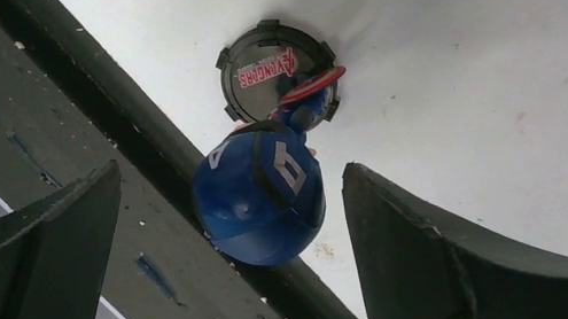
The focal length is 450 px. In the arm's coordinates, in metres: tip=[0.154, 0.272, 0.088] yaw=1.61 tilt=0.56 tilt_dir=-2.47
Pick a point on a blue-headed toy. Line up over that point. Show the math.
Blue-headed toy: at (258, 185)
Spot straight below the gripper: (231, 167)
Gap right in the image ≈ 0.015 m
Gap up in the image ≈ 0.007 m, after correcting for the viewing angle (in raw pixels, the point is below the landing spot)
Image right, in the arm's axes = (cos(yaw), sin(yaw)) = (cos(1.61), sin(1.61)) = (-0.039, 0.999)
Image up, in the arm's axes = (-sin(yaw), cos(yaw)) = (-0.999, -0.039)
Move = gap right × image right + gap up × image up = 0.015 × (-0.039, 0.999) + 0.007 × (-0.999, -0.039) = (-0.008, 0.015) m
Target = tip + move = (0.154, 0.272) + (-0.008, 0.015) = (0.146, 0.287) m
Length of the move = √((-0.008)² + 0.015²) = 0.017 m
Lined up already (within 0.02 m)? 0.017 < 0.02, so yes
